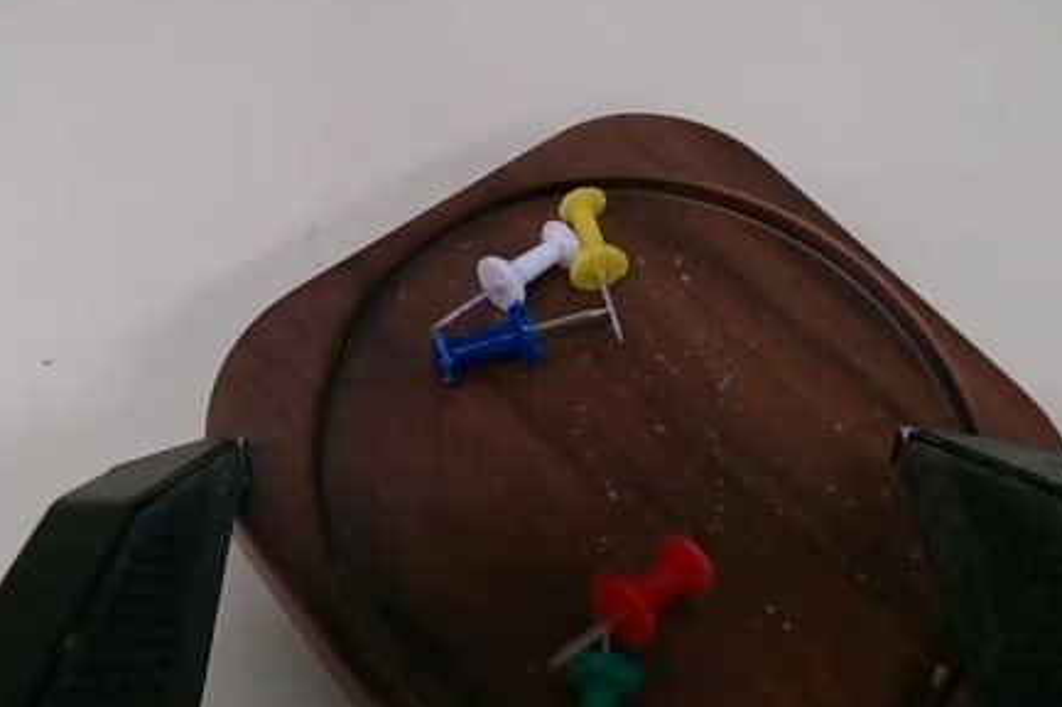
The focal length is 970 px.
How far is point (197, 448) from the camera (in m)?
0.10
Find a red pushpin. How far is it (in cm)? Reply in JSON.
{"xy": [626, 600], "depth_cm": 10.8}
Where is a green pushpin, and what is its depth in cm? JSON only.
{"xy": [604, 678], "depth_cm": 10.4}
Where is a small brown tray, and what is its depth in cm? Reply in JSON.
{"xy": [430, 524], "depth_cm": 11.7}
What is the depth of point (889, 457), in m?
0.12
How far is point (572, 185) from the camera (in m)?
0.14
